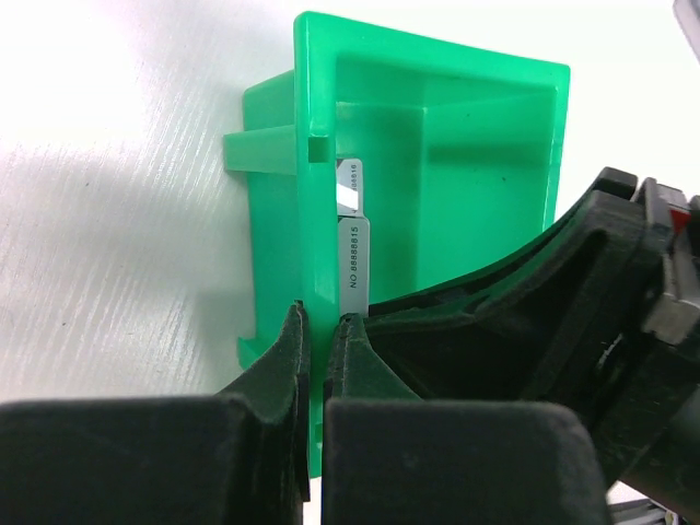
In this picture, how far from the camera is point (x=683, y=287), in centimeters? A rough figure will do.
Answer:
Maybe 8 centimeters.
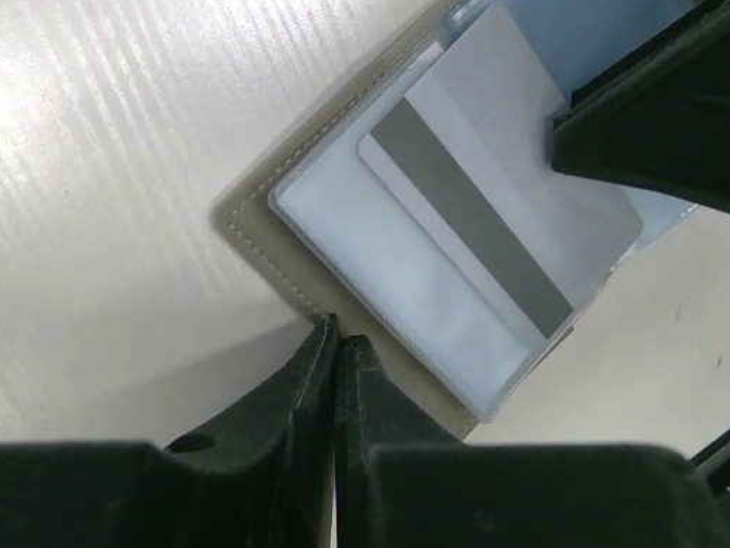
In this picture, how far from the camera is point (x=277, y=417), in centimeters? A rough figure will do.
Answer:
Maybe 9 centimeters.
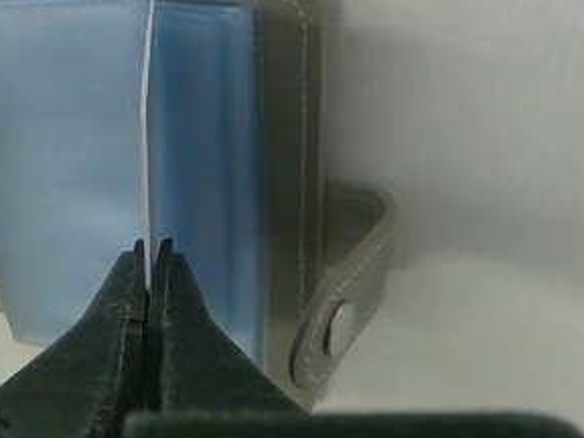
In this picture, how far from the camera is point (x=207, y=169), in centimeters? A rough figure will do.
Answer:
Maybe 16 centimeters.
